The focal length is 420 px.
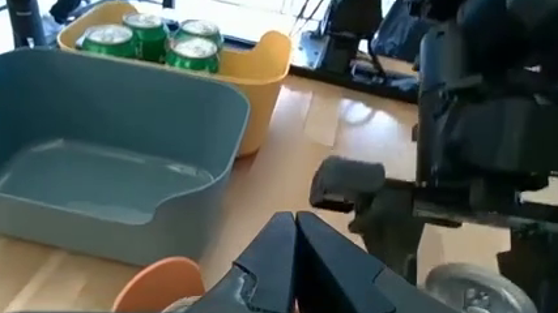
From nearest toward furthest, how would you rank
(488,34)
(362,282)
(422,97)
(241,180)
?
(362,282) < (488,34) < (422,97) < (241,180)

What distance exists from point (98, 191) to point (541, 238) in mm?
400

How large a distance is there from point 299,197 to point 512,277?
0.269 meters

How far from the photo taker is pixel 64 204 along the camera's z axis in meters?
0.426

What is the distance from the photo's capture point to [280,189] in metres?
0.511

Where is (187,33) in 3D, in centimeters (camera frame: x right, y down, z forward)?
(-11.7, -15.7, 53.1)

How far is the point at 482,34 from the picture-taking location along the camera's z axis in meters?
0.232

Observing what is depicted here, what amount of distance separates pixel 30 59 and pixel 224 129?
0.224 meters

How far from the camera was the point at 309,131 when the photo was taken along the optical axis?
62.4cm

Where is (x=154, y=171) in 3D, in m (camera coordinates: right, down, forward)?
(-0.147, 0.018, 0.490)

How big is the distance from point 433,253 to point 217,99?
28.7 cm

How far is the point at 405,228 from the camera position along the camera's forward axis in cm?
23.0

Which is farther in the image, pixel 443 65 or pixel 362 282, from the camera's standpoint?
pixel 443 65

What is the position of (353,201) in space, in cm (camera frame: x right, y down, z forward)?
(4.0, 2.5, 23.8)

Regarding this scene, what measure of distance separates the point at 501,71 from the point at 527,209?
0.250 ft

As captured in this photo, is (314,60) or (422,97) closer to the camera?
(422,97)

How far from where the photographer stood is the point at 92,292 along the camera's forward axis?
354 millimetres

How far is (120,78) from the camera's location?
17.81 inches

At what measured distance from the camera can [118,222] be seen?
0.327m

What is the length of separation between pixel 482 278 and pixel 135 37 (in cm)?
45.0

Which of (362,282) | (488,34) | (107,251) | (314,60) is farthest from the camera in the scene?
(314,60)

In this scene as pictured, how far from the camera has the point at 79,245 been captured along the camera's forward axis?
1.200ft
